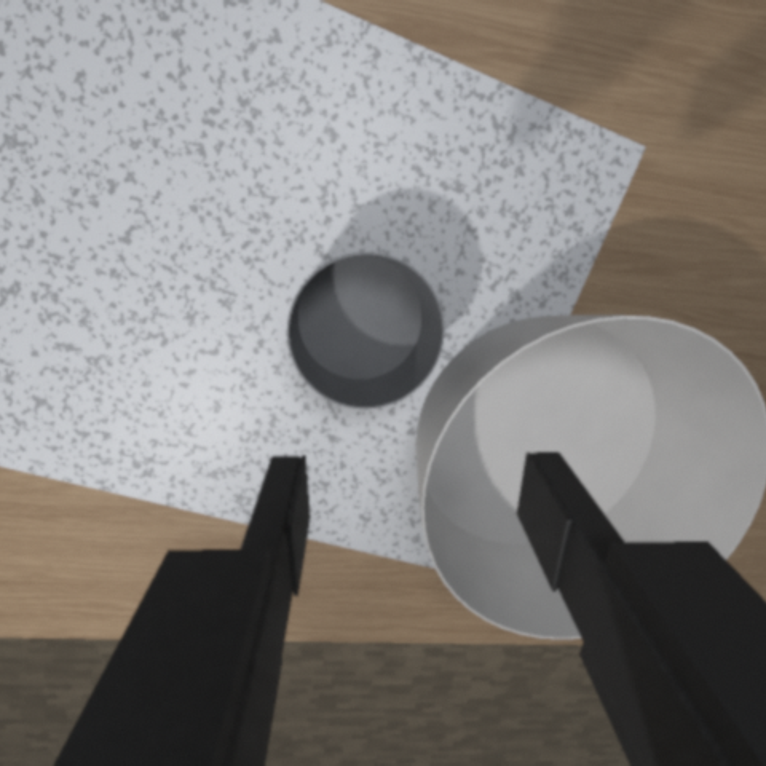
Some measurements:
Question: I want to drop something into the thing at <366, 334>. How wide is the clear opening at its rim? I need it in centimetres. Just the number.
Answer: 8.9

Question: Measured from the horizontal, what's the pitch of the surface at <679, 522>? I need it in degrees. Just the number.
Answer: 82

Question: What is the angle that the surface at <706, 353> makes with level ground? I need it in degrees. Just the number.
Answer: 83

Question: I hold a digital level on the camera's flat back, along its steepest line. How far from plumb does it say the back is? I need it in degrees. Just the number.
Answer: 72

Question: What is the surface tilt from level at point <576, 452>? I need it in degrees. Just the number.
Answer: 0

